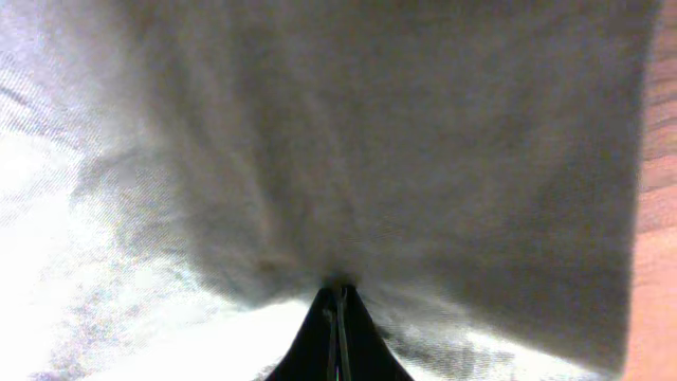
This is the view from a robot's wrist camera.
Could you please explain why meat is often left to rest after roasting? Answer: Resting lets the juices settle back through the meat, so fewer run out when it is carved.
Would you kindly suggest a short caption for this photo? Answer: Gripper over dark cloth in bright light
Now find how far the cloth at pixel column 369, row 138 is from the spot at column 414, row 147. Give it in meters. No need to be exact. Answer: Roughly 0.01 meters.
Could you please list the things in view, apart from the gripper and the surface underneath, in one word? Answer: Fabric
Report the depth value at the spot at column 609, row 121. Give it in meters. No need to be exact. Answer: The depth is 0.07 meters.
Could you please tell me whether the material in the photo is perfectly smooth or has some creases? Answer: It has some soft creases, most noticeably towards the left and middle.
